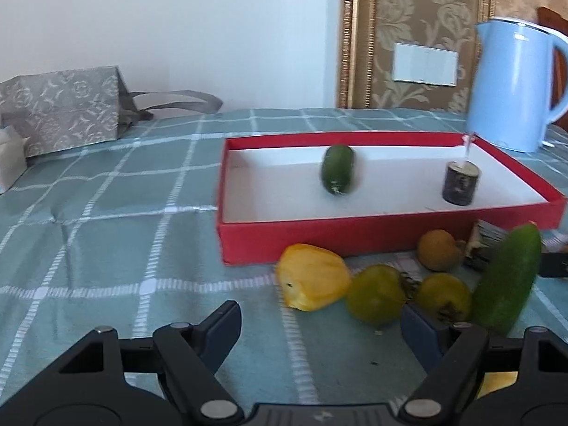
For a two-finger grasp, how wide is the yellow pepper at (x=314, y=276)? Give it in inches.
Maybe 1.6 inches.
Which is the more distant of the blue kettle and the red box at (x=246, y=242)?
Looks like the blue kettle.
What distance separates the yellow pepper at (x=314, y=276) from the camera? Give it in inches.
Close to 7.6 inches.
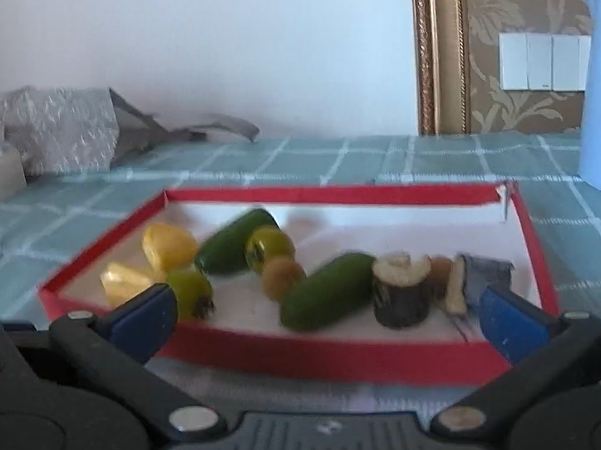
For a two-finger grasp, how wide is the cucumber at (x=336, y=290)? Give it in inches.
Maybe 1.3 inches.
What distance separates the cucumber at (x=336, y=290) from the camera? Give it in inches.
Close to 10.4 inches.
